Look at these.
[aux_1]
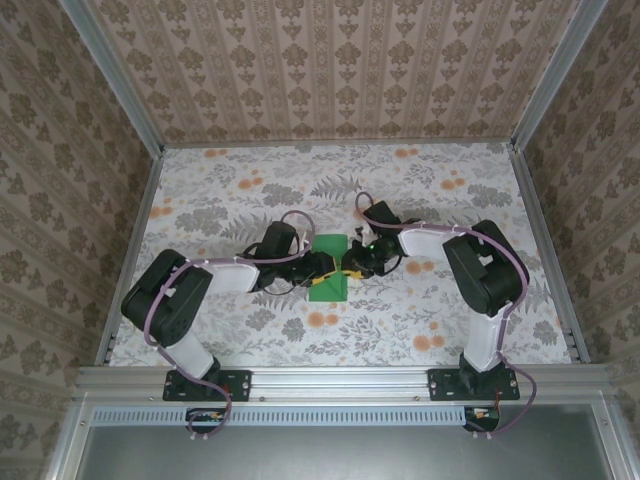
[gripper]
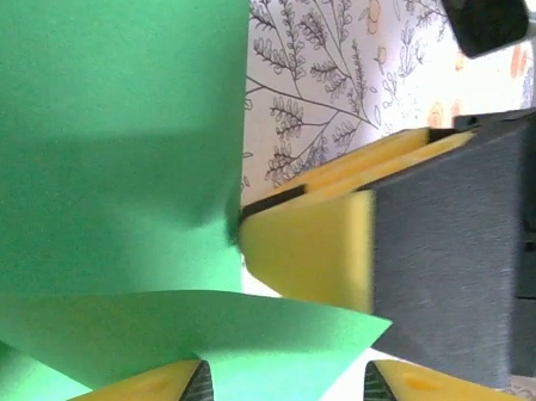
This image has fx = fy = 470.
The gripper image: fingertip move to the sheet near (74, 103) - left 0.043 m, then up 0.051 m, then forward 0.023 m
